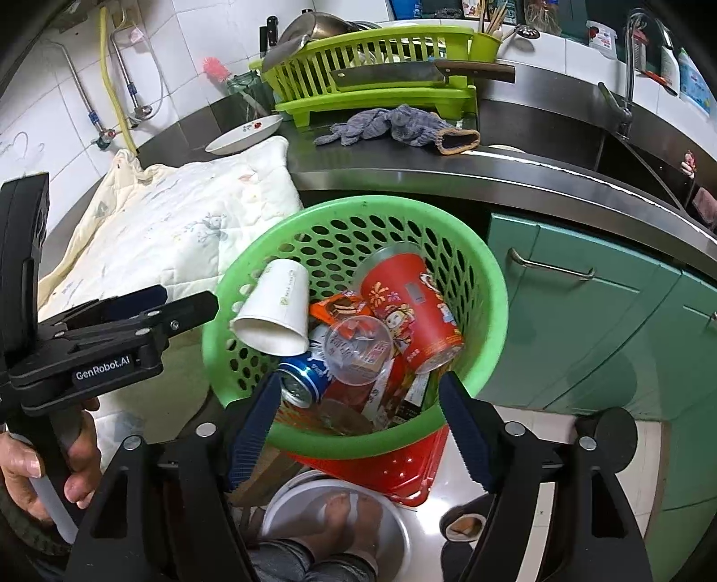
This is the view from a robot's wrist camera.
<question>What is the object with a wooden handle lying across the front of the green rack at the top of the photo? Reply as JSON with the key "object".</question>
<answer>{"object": "knife"}</answer>
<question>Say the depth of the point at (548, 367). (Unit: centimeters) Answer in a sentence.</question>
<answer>The distance from the camera to the point at (548, 367) is 47.8 centimeters.</answer>
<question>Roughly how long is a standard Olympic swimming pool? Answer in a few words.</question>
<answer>About 50 metres</answer>
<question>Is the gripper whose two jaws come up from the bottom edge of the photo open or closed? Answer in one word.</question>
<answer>Open</answer>
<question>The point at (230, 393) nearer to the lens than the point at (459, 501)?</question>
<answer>Yes.</answer>
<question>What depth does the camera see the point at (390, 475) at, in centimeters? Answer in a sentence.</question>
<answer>From the lens, the point at (390, 475) is about 34.4 centimeters away.</answer>
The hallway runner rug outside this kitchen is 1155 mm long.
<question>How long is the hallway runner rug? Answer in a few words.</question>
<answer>1155 mm</answer>
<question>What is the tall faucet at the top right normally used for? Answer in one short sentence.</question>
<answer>It is used to run water into the sink.</answer>
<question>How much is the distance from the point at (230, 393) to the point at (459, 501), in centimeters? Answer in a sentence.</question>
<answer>The distance separating the point at (230, 393) and the point at (459, 501) is roughly 80.3 centimeters.</answer>
